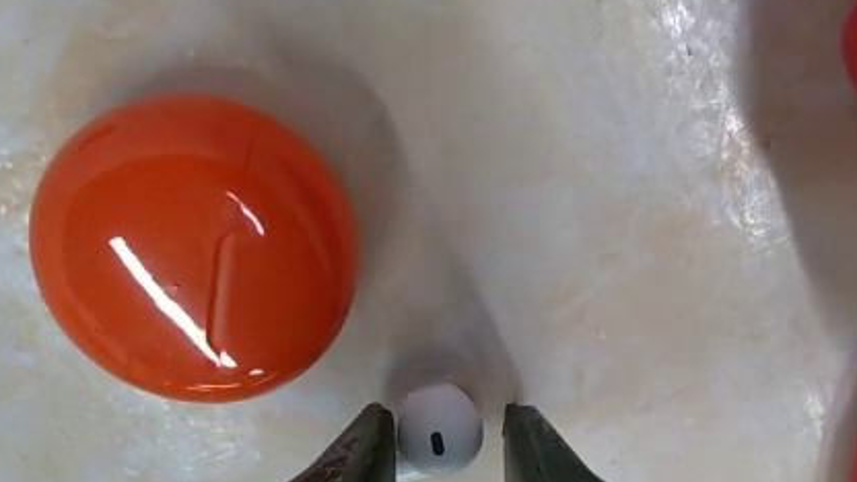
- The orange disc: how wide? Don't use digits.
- five centimetres
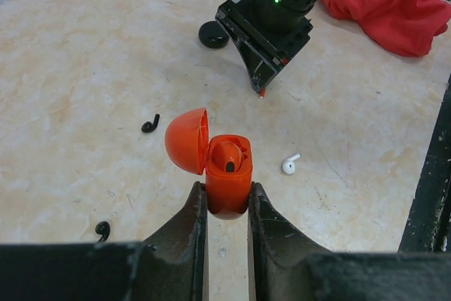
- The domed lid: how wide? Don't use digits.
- two centimetres
